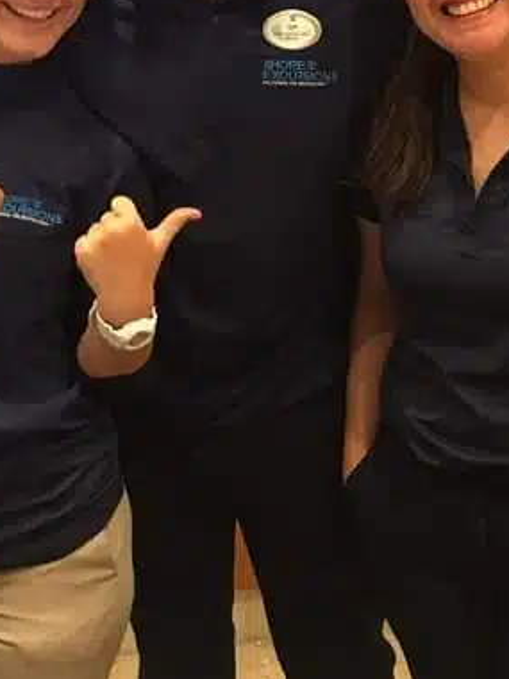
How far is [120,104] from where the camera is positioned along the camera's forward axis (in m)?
1.47

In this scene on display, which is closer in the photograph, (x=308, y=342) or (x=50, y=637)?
(x=50, y=637)

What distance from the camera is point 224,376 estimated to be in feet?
5.29

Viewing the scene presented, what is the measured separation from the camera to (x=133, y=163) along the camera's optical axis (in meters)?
1.39

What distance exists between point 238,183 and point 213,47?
0.16m

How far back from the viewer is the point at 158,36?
1.49m

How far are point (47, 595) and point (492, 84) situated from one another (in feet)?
2.35

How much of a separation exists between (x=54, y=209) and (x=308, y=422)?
480mm

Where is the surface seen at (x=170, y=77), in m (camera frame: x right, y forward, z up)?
(-0.10, 1.48, 0.30)

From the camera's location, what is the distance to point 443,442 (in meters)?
1.41

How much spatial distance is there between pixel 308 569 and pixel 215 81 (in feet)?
2.17

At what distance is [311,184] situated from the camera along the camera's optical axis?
1511 mm

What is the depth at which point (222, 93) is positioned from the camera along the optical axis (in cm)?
148

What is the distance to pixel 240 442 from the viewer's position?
1646mm

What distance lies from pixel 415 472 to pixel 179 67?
537 mm

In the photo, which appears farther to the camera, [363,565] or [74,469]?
[363,565]

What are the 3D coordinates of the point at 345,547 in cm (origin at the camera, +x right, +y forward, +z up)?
(12, 172, -27)

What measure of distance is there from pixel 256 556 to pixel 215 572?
2.9 inches

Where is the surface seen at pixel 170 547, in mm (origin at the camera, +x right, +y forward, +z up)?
(-113, 1765, -276)

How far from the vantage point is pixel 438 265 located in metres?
1.35
